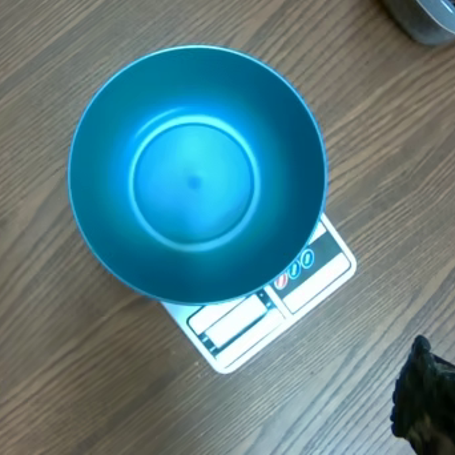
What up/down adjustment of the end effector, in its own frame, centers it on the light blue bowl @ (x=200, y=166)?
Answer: 4.4 centimeters down
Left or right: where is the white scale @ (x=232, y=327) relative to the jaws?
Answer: right
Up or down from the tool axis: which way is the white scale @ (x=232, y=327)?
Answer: down
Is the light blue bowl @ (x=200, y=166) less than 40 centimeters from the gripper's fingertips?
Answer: yes
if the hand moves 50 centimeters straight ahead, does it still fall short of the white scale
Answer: no
